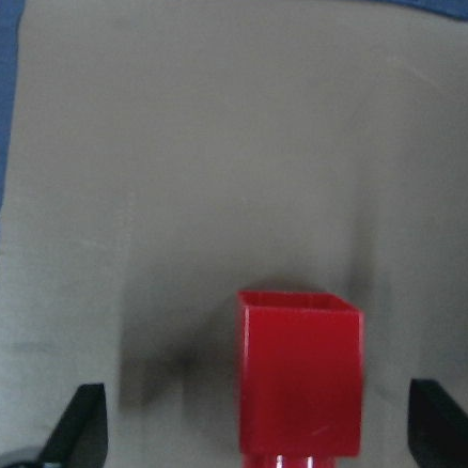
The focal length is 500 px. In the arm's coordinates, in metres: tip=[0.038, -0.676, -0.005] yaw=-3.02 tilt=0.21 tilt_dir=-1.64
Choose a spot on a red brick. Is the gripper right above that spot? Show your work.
Red brick: pixel (302, 384)
Where the gripper would land: (254, 392)
Gap right in the image ≈ 0.009 m
Gap up in the image ≈ 0.010 m
Image right, in the arm's axes = (cos(yaw), sin(yaw)) = (cos(-3.02), sin(-3.02)) = (-0.993, -0.121)
Image up, in the arm's axes = (-sin(yaw), cos(yaw)) = (0.121, -0.993)
Move = gap right × image right + gap up × image up = 0.009 × (-0.993, -0.121) + 0.010 × (0.121, -0.993) = (-0.008, -0.011) m
Target = tip + move = (0.038, -0.676) + (-0.008, -0.011) = (0.030, -0.687) m
Distance to move = √((-0.008)² + (-0.011)²) = 0.014 m
Lined up (within 0.02 m)? 0.014 < 0.02, so yes
